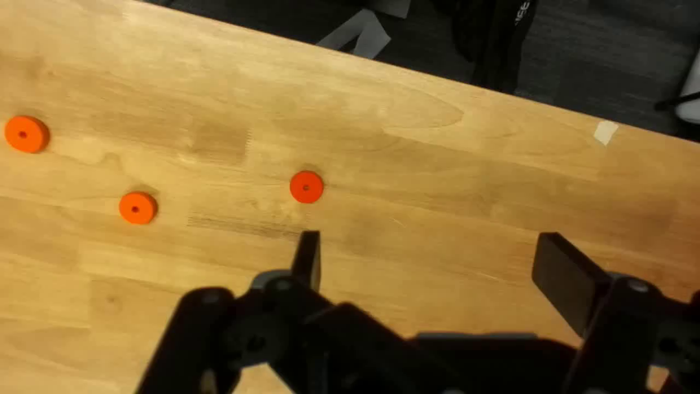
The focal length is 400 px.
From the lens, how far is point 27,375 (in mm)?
496

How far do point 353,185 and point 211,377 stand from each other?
15.01 inches

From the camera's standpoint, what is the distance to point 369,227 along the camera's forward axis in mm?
479

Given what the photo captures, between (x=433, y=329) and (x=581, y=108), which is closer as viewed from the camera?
(x=433, y=329)

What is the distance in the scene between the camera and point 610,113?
1235 mm

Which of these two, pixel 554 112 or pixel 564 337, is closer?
pixel 554 112

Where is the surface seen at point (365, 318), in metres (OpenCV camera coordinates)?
(0.003, 0.028, 0.093)

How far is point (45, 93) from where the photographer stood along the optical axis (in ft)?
1.31

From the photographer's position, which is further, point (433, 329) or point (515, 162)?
point (433, 329)

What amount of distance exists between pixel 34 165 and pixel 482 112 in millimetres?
482

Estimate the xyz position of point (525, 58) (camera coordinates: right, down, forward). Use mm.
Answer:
(505, -408, 1168)

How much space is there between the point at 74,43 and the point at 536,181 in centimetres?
51.5

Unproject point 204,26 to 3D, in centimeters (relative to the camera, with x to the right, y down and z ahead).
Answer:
(-14.5, -17.0, 39.5)

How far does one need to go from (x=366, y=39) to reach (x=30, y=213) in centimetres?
86.4

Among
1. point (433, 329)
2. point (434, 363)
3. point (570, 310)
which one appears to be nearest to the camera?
point (434, 363)

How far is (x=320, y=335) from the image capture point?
89mm

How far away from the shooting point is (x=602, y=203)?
0.50 m

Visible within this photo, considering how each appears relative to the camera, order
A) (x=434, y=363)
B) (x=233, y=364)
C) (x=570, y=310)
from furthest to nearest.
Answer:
(x=570, y=310)
(x=233, y=364)
(x=434, y=363)

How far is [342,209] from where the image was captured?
469 mm

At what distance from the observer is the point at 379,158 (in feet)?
1.49

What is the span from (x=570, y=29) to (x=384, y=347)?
1344 millimetres

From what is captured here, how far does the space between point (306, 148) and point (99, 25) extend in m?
0.23

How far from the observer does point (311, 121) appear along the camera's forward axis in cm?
43.4
